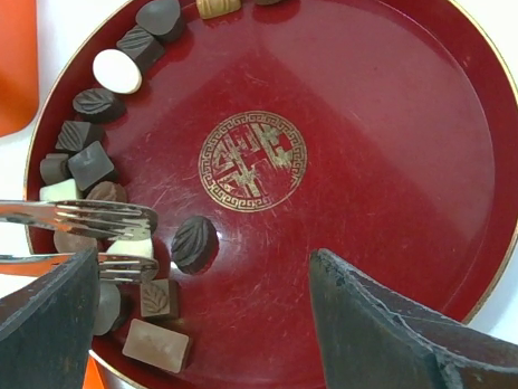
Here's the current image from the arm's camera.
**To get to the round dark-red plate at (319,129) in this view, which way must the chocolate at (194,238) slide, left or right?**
Right

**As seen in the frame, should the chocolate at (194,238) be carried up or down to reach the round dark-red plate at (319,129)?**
Up

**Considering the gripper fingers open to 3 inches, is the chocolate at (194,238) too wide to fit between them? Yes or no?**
No

